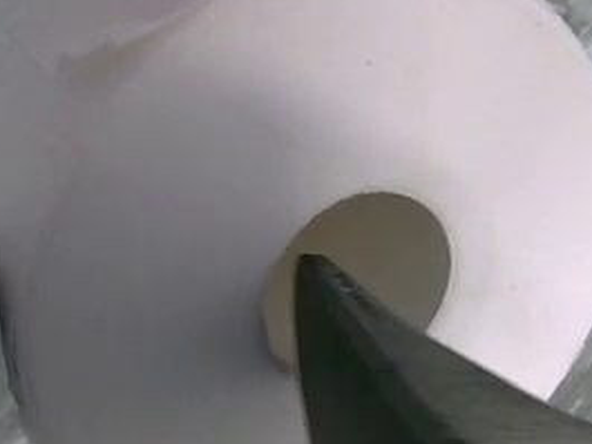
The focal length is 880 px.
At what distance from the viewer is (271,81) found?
0.123 metres

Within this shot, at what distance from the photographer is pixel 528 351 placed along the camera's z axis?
0.554 feet

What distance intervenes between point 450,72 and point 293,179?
3.0 cm

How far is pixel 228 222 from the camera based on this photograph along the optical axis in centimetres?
12.9

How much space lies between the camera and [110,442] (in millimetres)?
135

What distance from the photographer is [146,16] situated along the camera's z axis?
4.76 inches

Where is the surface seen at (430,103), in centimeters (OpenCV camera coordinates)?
(2.0, -1.8, 13.7)

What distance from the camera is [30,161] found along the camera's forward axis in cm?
12.7

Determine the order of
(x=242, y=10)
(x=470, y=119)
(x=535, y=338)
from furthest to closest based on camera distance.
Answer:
(x=535, y=338), (x=470, y=119), (x=242, y=10)

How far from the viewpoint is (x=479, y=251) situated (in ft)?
0.505

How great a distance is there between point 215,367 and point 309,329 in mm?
17

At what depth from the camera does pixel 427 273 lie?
0.504 feet

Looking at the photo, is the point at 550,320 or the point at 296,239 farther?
the point at 550,320

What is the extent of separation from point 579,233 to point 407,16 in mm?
57

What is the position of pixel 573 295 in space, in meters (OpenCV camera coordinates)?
(0.050, 0.013, 0.169)

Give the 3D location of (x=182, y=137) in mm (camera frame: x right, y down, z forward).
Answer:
(-16, -12, 120)

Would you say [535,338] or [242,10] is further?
[535,338]

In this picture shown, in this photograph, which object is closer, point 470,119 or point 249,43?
point 249,43

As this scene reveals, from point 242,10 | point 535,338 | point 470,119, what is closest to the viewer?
point 242,10

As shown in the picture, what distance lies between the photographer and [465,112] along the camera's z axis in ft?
0.464

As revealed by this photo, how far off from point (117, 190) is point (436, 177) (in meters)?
0.053
